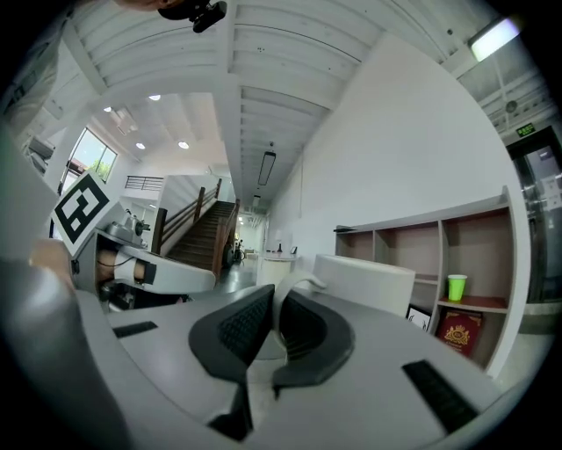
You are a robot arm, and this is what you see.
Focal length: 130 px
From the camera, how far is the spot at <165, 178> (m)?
2.33

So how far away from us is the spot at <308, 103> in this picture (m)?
1.37

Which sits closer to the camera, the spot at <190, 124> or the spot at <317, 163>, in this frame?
spot at <317, 163>

